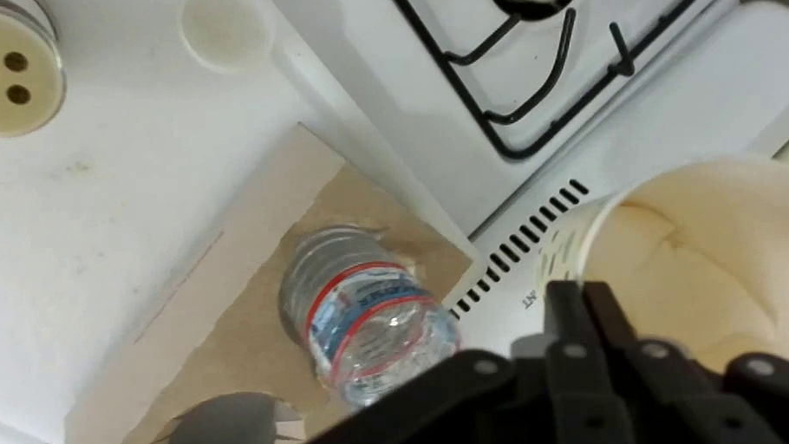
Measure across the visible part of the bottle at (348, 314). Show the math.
Physical size: about 6.4 cm
Endpoints: (301, 345), (413, 273)
Size in pixels = sqrt((413 - 301)^2 + (345 - 273)^2) = 133 px
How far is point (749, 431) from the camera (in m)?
0.095
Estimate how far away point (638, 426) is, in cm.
11.7
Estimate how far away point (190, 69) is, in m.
0.326
